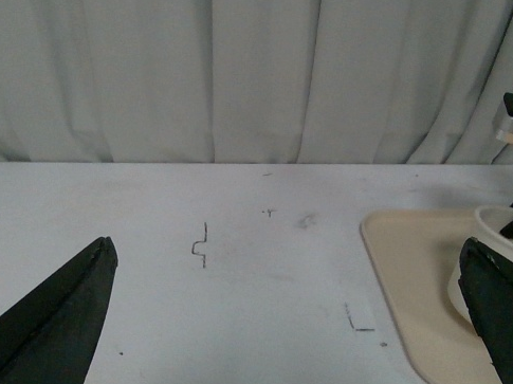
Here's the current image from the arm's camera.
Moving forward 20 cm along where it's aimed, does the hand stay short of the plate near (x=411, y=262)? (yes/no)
yes

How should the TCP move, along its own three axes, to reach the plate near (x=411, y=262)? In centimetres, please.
17.2 right / 25.3 down / 24.7 forward

